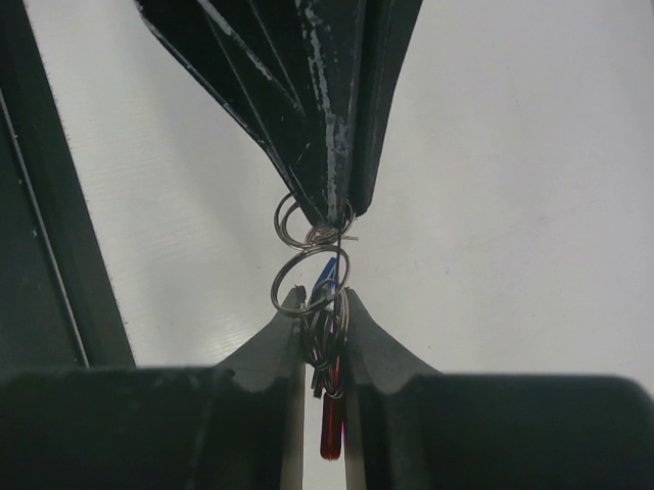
> is the camera less than 20 centimeters away from the surface at (143,271)
A: Yes
B: No
B: No
> is the camera less than 60 centimeters away from the surface at (121,279)
A: Yes
B: No
A: Yes
> is the camera less than 60 centimeters away from the surface at (75,113)
A: No
B: Yes
B: Yes
> is the camera less than 20 centimeters away from the surface at (622,117)
A: No
B: Yes
A: No
